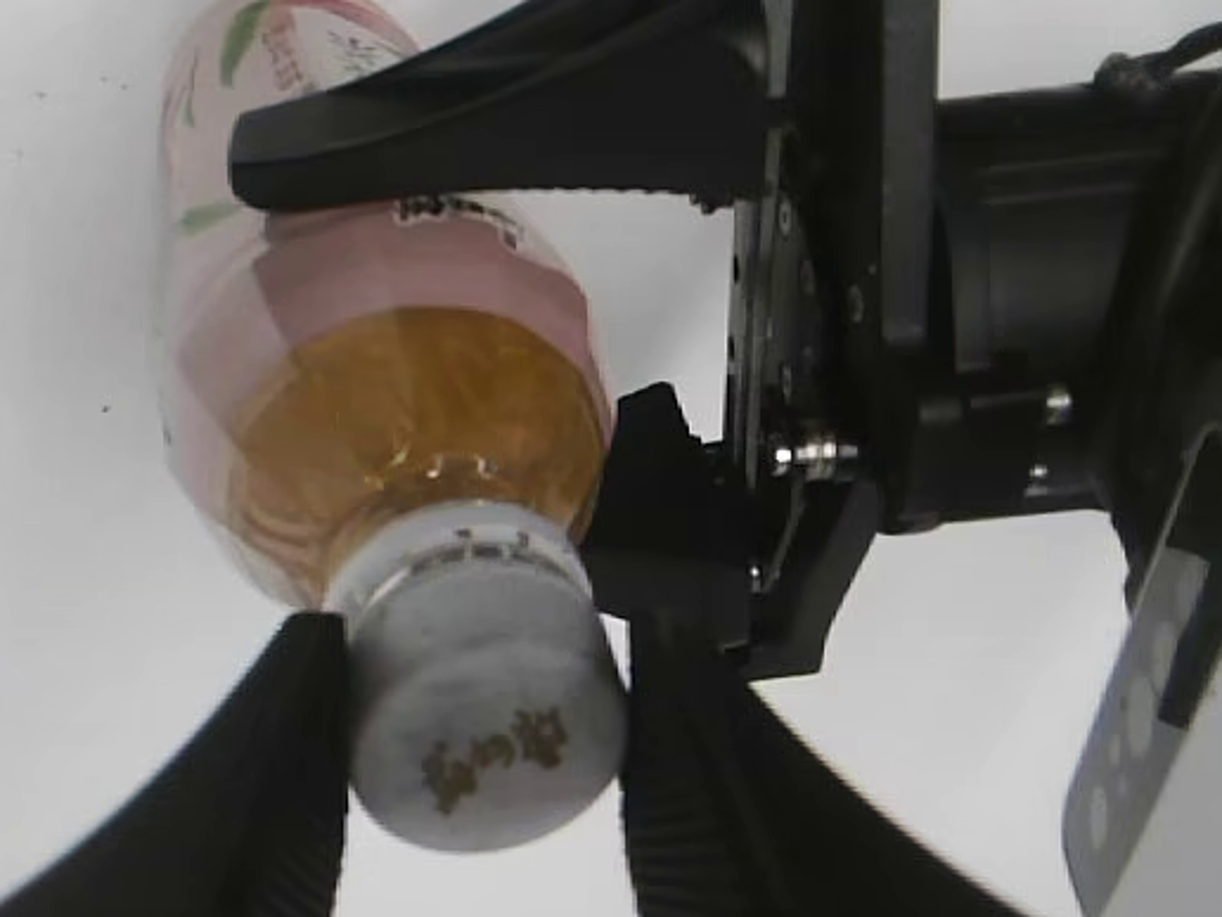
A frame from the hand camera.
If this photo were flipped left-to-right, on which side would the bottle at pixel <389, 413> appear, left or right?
right
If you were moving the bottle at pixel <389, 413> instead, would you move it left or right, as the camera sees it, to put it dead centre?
right
